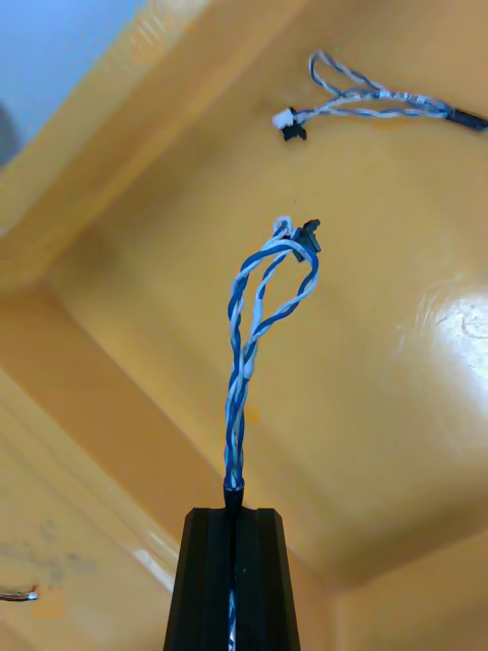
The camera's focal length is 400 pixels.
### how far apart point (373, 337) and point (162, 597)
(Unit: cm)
26.5 centimeters

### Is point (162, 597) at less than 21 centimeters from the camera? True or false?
False

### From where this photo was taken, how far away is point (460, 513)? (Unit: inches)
9.9 inches

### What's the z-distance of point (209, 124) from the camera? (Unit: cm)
20.0 centimeters

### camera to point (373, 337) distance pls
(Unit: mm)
223 millimeters

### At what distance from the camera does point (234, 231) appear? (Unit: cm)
21.6 centimeters

